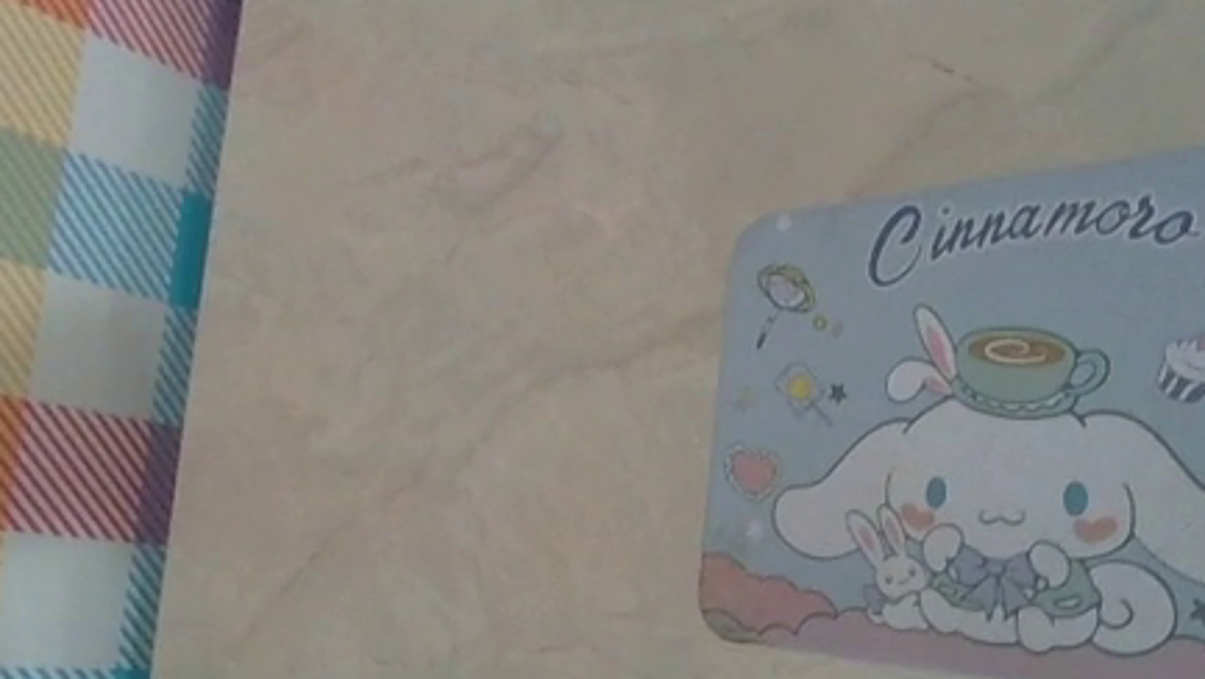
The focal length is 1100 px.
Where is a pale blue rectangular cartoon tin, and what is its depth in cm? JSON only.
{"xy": [1097, 432], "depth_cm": 25.7}
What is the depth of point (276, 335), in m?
0.656
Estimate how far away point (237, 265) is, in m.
0.703
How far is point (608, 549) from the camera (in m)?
0.453
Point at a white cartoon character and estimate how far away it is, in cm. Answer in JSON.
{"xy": [1017, 491], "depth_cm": 26.9}
